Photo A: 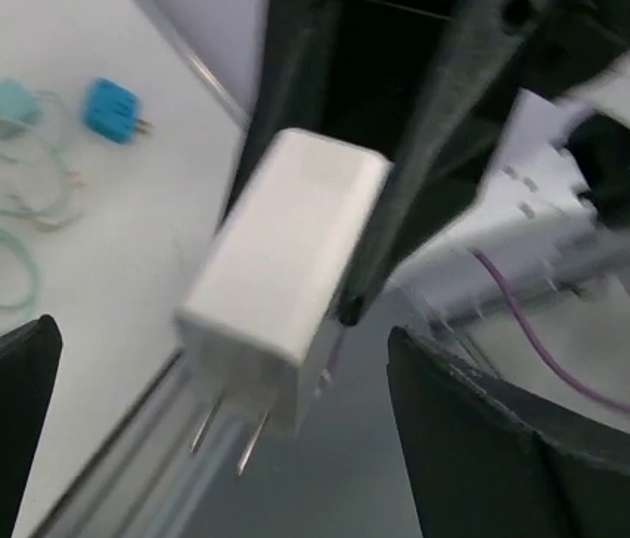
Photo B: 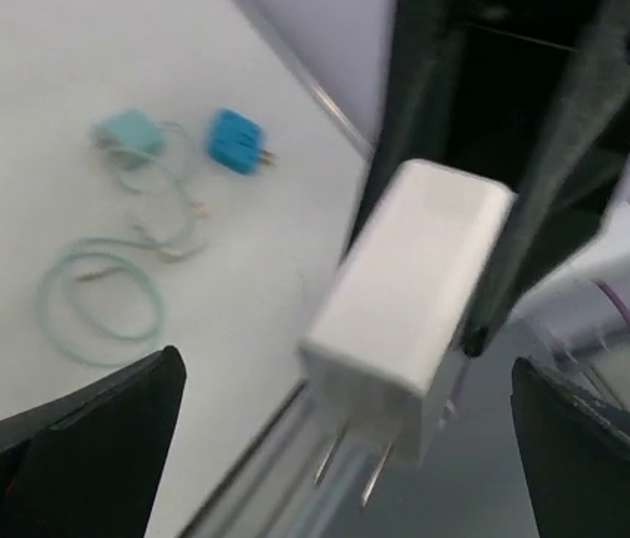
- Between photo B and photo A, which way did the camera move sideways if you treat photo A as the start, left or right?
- Left.
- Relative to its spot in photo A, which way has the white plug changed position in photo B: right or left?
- Right.
